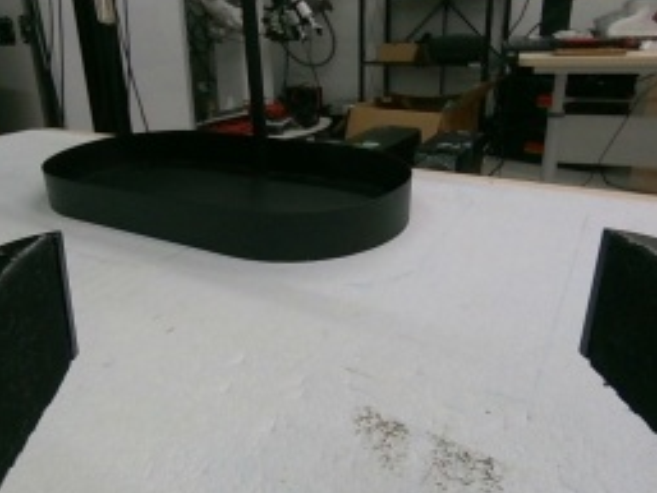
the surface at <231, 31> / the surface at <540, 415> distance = 2785 mm.
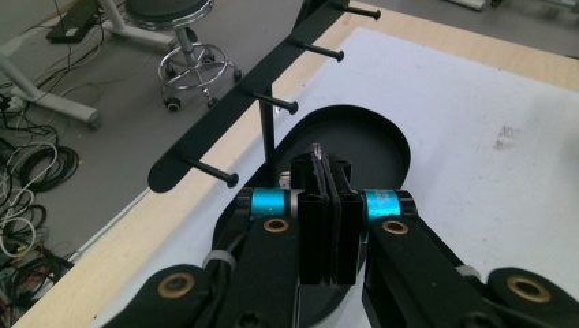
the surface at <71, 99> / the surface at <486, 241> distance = 1780 mm.
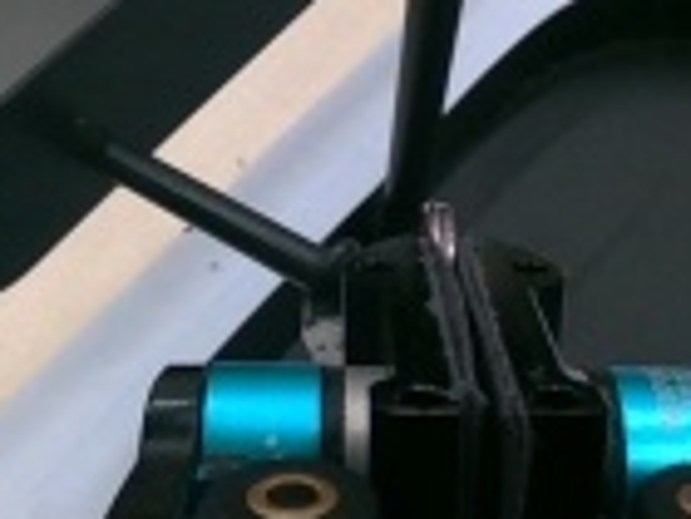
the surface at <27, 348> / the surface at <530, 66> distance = 183 mm.
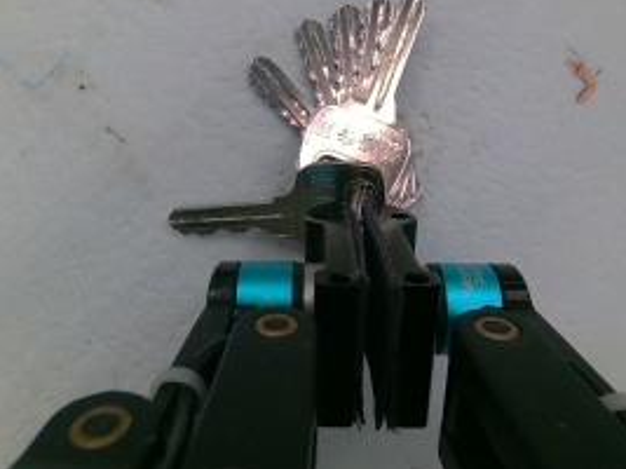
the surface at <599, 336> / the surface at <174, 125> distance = 112 mm.
